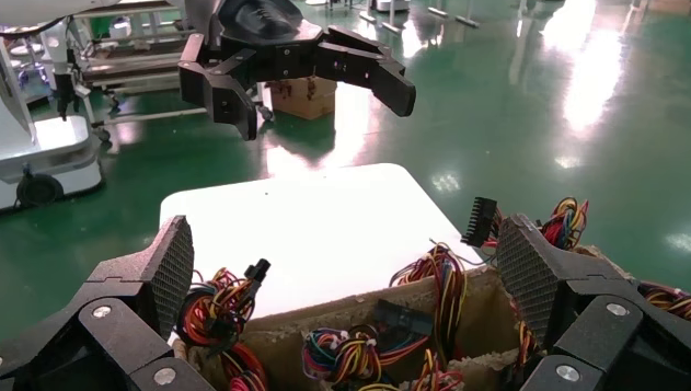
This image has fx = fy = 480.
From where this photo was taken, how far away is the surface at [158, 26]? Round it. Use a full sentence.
The camera sees the surface at [158, 26] at a depth of 3.8 metres.

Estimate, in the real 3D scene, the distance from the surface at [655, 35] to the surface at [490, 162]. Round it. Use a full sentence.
The real-world distance between the surface at [655, 35] and the surface at [490, 162] is approximately 3.4 metres.

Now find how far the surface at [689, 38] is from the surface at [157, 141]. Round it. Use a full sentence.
The vector from the surface at [157, 141] to the surface at [689, 38] has a length of 5.0 metres.

